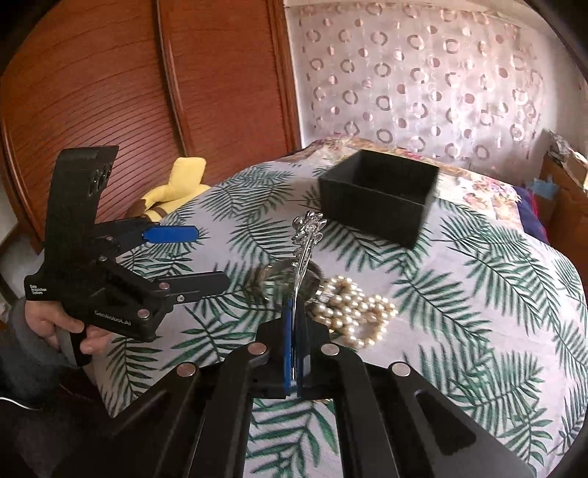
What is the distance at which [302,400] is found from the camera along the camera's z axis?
0.131 meters

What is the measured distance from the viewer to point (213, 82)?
2.522 ft

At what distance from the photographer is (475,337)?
0.441 feet

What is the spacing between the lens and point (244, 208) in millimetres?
336

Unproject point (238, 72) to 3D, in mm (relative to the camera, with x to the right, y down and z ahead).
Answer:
(-269, -863, 847)

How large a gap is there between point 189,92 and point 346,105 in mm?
1617

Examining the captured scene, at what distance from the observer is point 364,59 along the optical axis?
4.612 ft

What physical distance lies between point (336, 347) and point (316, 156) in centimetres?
119.0

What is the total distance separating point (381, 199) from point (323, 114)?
87.33 inches

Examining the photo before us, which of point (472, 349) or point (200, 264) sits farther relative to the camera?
point (200, 264)

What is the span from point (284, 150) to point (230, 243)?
125.1 centimetres

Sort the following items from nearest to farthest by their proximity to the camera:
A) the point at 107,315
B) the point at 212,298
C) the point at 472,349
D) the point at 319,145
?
the point at 107,315 → the point at 472,349 → the point at 212,298 → the point at 319,145

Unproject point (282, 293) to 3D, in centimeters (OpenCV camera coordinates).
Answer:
(-0.9, 4.2, 20.5)

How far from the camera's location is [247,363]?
0.073 meters

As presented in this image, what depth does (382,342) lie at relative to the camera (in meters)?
0.155

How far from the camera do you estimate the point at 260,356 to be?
77 mm

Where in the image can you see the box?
(379, 191)

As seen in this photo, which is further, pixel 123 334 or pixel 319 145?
pixel 319 145
